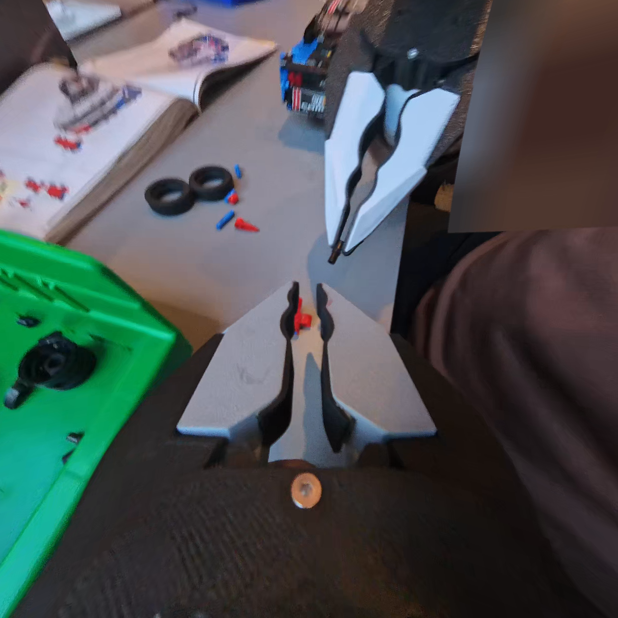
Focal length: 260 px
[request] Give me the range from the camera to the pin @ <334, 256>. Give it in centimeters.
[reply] 16.9cm
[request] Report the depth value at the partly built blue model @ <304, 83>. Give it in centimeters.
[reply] 28.4cm
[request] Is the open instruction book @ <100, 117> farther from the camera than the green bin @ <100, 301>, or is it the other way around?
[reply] the open instruction book
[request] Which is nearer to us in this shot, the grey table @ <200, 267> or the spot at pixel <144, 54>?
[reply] the grey table @ <200, 267>
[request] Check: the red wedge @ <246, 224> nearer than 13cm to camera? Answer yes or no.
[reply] no
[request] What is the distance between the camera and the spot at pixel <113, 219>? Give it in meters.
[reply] 0.249m
